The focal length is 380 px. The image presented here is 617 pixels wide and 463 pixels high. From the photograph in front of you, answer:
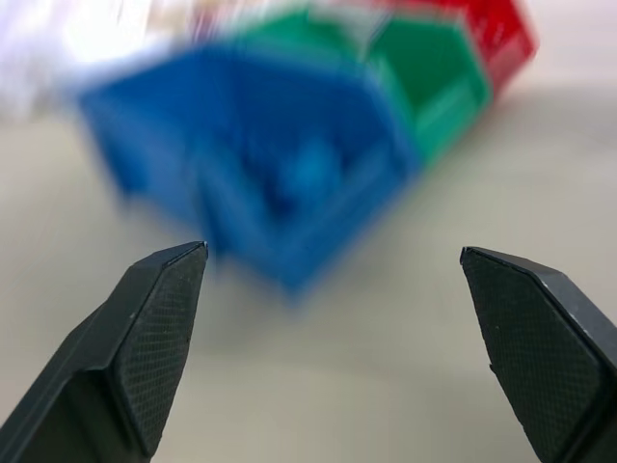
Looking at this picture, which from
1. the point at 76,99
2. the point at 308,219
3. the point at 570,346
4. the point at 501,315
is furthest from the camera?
the point at 76,99

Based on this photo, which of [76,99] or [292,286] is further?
[76,99]

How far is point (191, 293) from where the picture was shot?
90mm

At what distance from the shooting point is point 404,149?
205mm

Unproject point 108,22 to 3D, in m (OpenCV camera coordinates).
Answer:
(-0.246, -0.261, 0.464)

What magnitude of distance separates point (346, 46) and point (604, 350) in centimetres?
32.6

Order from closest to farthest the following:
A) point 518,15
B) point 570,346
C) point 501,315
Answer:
point 570,346
point 501,315
point 518,15

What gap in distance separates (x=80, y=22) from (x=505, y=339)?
1.868 ft

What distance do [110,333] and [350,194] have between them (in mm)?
133

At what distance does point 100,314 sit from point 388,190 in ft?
0.516

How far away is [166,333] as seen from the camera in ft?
0.240

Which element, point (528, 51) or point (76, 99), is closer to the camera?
point (76, 99)

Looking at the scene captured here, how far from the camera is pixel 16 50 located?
444 mm

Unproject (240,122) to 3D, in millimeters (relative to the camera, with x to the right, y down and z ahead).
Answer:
(-50, -83, 284)

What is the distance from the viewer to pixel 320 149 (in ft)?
0.751

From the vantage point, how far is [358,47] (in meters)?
0.322

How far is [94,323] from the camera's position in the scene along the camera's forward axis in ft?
0.202

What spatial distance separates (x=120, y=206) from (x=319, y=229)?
0.542 ft

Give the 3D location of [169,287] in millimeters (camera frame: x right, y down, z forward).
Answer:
(-28, 11, 75)

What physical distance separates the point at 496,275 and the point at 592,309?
0.023 meters

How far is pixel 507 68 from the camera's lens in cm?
31.3

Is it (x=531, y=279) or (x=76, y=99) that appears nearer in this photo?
(x=531, y=279)

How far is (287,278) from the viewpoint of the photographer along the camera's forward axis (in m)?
0.164
